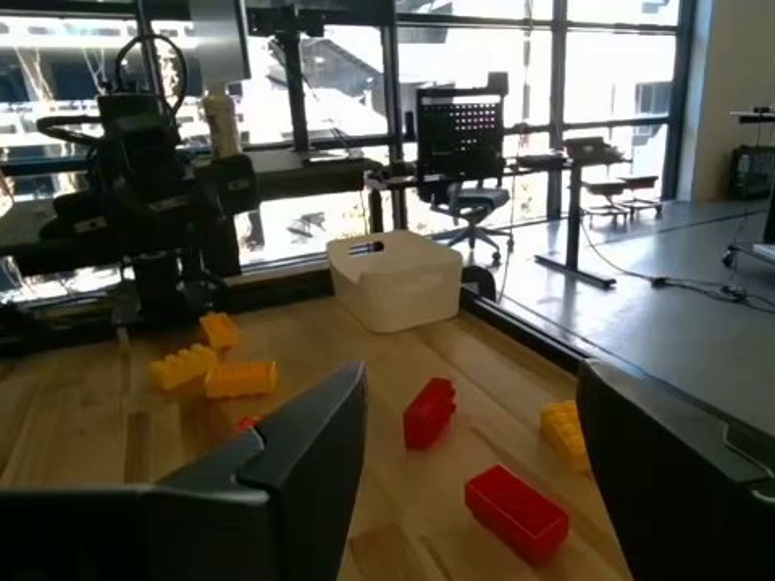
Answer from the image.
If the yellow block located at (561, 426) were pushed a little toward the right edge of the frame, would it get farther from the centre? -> Yes
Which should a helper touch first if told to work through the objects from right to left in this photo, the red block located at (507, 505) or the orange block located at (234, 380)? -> The red block
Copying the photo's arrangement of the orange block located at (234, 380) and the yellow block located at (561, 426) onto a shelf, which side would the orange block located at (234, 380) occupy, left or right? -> Left
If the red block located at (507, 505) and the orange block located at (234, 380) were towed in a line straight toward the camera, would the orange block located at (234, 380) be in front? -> No
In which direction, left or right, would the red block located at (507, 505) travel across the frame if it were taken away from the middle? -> Right
